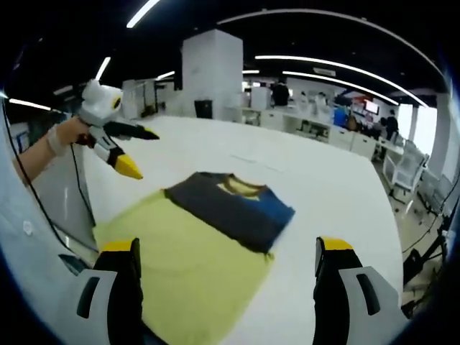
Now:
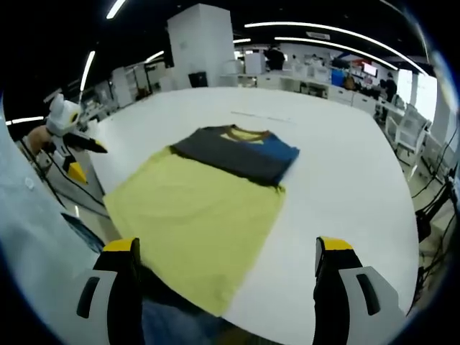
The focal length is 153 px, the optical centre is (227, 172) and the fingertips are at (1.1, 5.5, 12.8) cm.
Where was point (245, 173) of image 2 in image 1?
[236, 234]
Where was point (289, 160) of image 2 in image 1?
[283, 223]
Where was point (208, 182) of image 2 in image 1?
[198, 239]
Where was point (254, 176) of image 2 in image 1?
[244, 239]
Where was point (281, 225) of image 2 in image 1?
[265, 292]
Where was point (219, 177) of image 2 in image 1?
[210, 234]
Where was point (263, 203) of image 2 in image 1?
[250, 269]
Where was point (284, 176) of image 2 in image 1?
[275, 242]
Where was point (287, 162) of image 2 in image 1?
[280, 226]
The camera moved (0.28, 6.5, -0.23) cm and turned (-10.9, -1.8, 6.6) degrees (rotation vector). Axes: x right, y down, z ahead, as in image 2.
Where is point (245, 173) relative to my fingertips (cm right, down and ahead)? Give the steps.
In image 1: (236, 234)
Lens distortion: too large to triangulate
Depth ≈ 31.1 cm
Right of the camera = (x - centre x) * depth / focal length = (245 - 227) * 31.1 / 153 = 3.7 cm
Down from the camera = (y - centre y) * depth / focal length = (173 - 172) * 31.1 / 153 = 0.2 cm
From the fingertips = (right, down, depth) - fingertips = (3.7, 0.2, 31.1) - (1.1, 5.5, 12.8) = (2.6, -5.3, 18.3) cm
Between the fingers? no
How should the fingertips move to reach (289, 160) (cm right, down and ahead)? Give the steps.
In image 1: (283, 223)
Lens distortion: too large to triangulate
Depth ≈ 32.4 cm
Right of the camera ≈ 14.0 cm
Down from the camera ≈ -2.7 cm
From the fingertips = (right, down, depth) - fingertips = (14.0, -2.7, 32.4) - (1.1, 5.5, 12.8) = (12.9, -8.2, 19.6) cm
Between the fingers? no
